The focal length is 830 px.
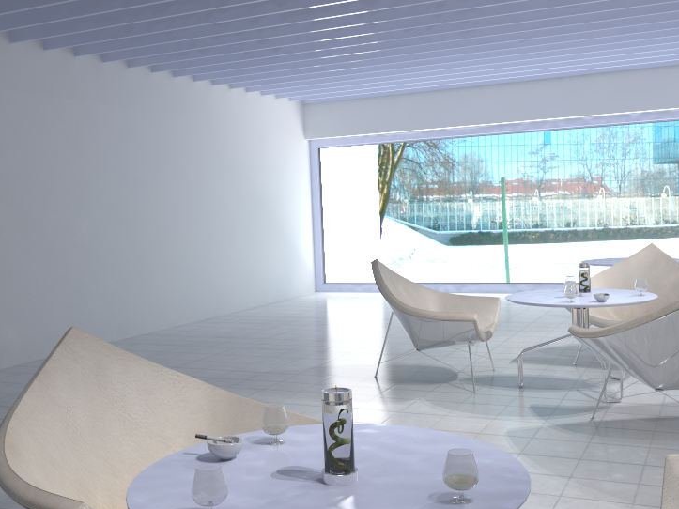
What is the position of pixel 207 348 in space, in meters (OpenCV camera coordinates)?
(-1.07, 0.76, 6.72)

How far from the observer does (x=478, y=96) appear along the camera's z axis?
9796mm

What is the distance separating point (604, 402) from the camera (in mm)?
4481

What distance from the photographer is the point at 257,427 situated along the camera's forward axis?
8.39ft

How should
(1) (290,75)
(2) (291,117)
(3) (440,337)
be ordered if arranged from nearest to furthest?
(3) (440,337) → (1) (290,75) → (2) (291,117)

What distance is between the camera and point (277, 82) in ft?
29.1

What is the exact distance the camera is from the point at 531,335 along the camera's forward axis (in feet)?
22.2

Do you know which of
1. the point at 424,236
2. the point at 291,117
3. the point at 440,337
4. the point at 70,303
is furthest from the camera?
the point at 424,236

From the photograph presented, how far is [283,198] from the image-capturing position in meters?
10.2

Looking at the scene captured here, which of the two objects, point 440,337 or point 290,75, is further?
point 290,75

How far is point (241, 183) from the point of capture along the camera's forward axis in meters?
9.34

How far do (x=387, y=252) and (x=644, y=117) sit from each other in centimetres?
433

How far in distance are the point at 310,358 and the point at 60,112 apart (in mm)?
2902

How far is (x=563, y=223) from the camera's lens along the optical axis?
36.9 ft

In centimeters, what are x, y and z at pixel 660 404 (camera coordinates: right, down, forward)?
(167, 78, 440)

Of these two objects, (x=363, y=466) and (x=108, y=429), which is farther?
(x=108, y=429)

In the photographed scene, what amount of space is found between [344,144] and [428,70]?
7.74ft

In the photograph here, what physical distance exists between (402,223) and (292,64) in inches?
181

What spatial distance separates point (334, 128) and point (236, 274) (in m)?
2.54

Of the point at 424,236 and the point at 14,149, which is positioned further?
the point at 424,236

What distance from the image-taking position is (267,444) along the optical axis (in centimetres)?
198

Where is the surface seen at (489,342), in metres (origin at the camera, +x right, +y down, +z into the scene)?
(1.17, 0.68, 6.53)

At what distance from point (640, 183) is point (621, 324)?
7.67 meters
